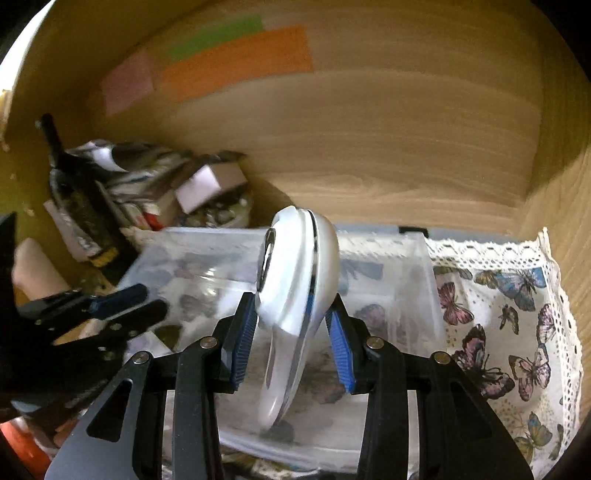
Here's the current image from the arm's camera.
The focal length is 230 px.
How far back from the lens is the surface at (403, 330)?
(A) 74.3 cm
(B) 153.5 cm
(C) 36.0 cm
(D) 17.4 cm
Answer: D
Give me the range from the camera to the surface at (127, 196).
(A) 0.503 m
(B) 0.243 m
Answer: B
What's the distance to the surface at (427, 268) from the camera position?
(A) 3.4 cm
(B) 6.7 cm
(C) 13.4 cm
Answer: C
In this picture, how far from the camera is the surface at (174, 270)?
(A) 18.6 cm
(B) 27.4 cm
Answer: B
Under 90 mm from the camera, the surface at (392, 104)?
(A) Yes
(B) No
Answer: B
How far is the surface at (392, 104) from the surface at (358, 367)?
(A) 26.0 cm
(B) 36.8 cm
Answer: A
